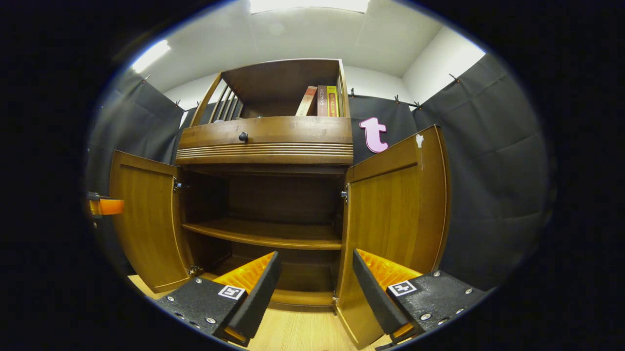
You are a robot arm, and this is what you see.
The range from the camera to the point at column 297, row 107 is 0.861m.
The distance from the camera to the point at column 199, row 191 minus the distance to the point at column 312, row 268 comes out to -0.190m.
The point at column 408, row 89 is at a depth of 1.721m.
